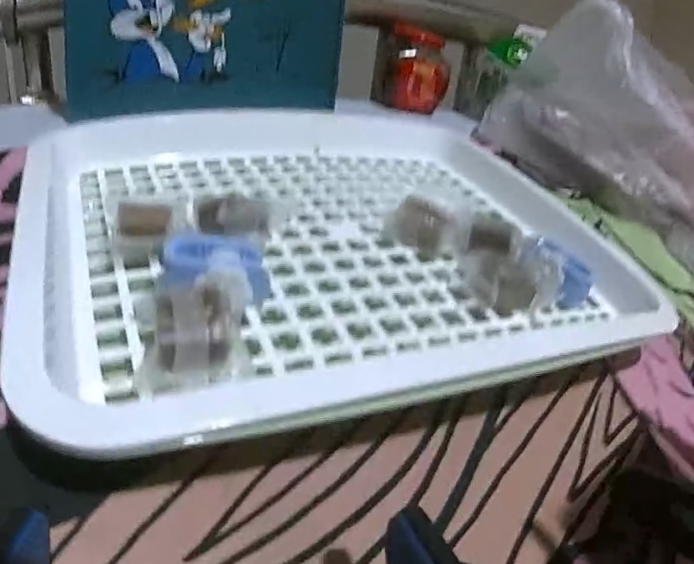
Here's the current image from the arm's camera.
Q1. For my depth test, please say which of the red jar located at (414,67) and the blue pack located at (212,256) is the farther object.
A1. The red jar.

Q2. The surface at (301,433) or the white slatted tray located at (91,411): which one is farther away from the camera?
A2. The surface at (301,433).

Q3. Depth estimate for the surface at (23,33), please.
A3. Approx. 41.0 cm.

Q4. Where along the depth axis is the surface at (567,16), counting from the camera?
A4. Approx. 43.1 cm.

Q5. Which is further into the scene, the surface at (39,311) or the surface at (487,12)?
A5. The surface at (487,12).

Q6. Checking: how far is the surface at (469,539) from my camera right now?
A6. Approx. 14.9 cm.

Q7. Calculate the distance from the red jar located at (414,67) to the blue pack located at (212,256).
A7. Approx. 45.3 cm.

Q8. Is the separation between the surface at (363,38) and the camera under 200 cm? (Y/N)
A8. Y.

